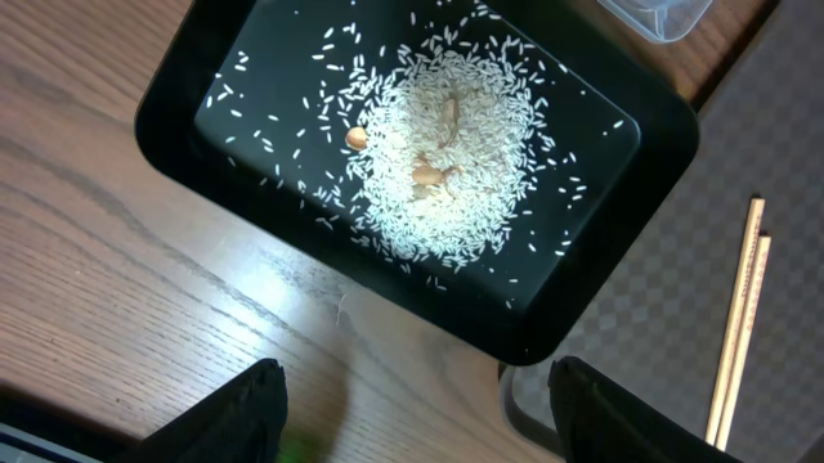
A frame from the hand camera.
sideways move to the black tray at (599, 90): right: 11.9 cm
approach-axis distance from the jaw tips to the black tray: 20.9 cm
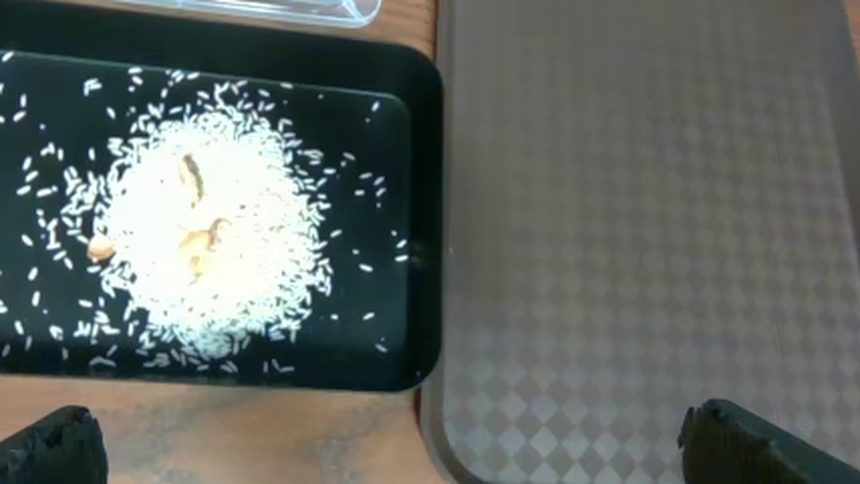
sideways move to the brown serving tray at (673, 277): right: 17.1 cm
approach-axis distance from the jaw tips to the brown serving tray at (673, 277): 26.2 cm
